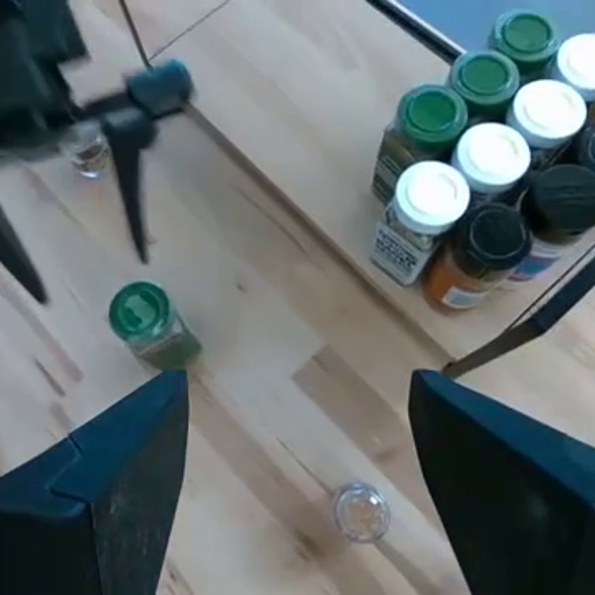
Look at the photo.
> If I slice the image with a vertical cut through the gripper, which piece, left or right, would contain the white lid near [430, 200]?
right
> For the green-lidded spice jar near [427, 126] to stay on its side of the gripper but get farther away, must it move right or left in the camera's view?
right
> Is a leftward sweep from the image centre the one that risks meeting the green-lidded spice jar near [427, 126]?
no
